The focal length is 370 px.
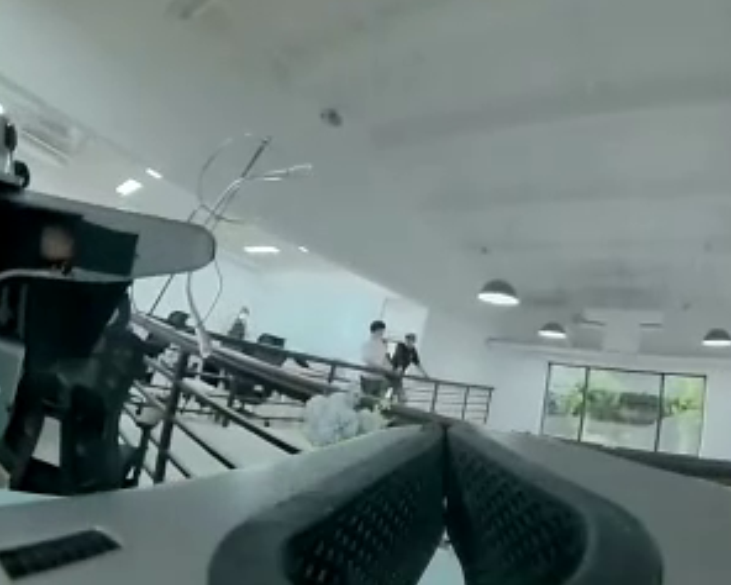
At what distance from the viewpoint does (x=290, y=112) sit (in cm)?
373.7

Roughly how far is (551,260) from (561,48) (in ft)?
12.510

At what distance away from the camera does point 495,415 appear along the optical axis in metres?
6.544

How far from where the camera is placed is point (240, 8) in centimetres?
265.9

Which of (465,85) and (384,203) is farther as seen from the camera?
(384,203)

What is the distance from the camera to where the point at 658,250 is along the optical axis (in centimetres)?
409.6

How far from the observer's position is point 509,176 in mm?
3942

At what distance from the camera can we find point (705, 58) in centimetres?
162.4

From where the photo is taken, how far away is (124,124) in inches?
135.47

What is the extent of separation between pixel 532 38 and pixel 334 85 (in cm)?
200.0

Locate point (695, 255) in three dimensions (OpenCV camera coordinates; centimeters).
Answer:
(450.4, -41.0, 386.6)

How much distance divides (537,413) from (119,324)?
6734 millimetres

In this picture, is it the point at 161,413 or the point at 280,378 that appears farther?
the point at 161,413

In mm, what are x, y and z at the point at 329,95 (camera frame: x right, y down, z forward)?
(-438, -2032, 3607)

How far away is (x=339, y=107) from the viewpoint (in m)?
3.757

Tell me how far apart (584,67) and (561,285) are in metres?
4.427

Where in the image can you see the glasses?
(248, 181)

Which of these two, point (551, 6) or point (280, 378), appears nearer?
point (280, 378)
